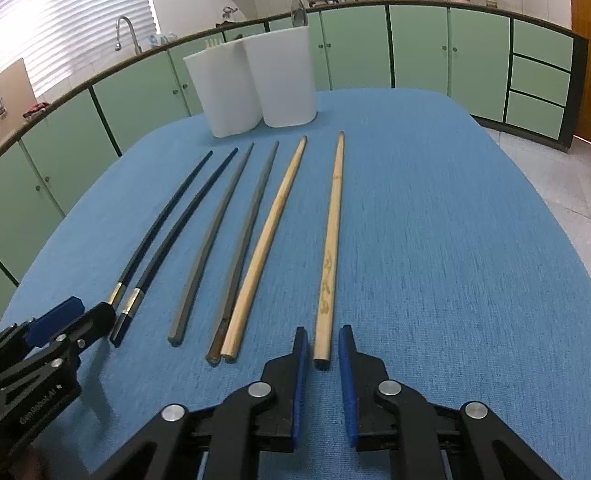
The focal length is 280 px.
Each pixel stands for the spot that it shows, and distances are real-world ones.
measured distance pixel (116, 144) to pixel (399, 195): 1541 mm
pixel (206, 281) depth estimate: 172 mm
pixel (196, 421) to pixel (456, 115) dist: 393 mm
